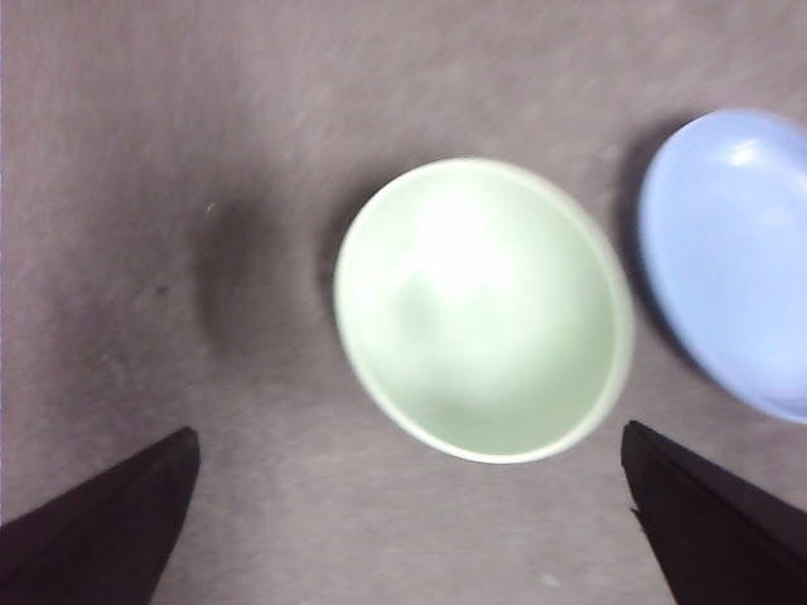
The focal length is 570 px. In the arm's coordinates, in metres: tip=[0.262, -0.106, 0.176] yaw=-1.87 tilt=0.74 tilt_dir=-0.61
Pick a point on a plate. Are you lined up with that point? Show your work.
Plate: pixel (730, 259)
Where the gripper would land, going straight down: (327, 475)
Offset right in the image: about 0.243 m
Offset up in the image: about 0.131 m
Image right, in the arm's axes = (cos(yaw), sin(yaw)) = (cos(-1.87), sin(-1.87)) = (-0.295, -0.956)
Image up, in the arm's axes = (-sin(yaw), cos(yaw)) = (0.956, -0.295)
Move = offset right * image right + offset up * image up = 0.243 * (-0.295, -0.956) + 0.131 * (0.956, -0.295) = (0.054, -0.271) m
New position = tip + move = (0.262, -0.106) + (0.054, -0.271) = (0.316, -0.377) m
Length of the move = sqrt(0.054^2 + (-0.271)^2) = 0.276 m
Lined up (within 0.02 m)? 0.276 >= 0.02, so no
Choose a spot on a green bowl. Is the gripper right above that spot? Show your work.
Green bowl: pixel (482, 310)
Where the gripper would land, going straight down: (327, 475)
Offset right in the image: about 0.079 m
Offset up in the image: about 0.086 m
Image right, in the arm's axes = (cos(yaw), sin(yaw)) = (cos(-1.87), sin(-1.87)) = (-0.295, -0.956)
Image up, in the arm's axes = (-sin(yaw), cos(yaw)) = (0.956, -0.295)
Move = offset right * image right + offset up * image up = 0.079 * (-0.295, -0.956) + 0.086 * (0.956, -0.295) = (0.059, -0.101) m
New position = tip + move = (0.262, -0.106) + (0.059, -0.101) = (0.321, -0.207) m
Length of the move = sqrt(0.059^2 + (-0.101)^2) = 0.117 m
Lined up (within 0.02 m)? 0.117 >= 0.02, so no
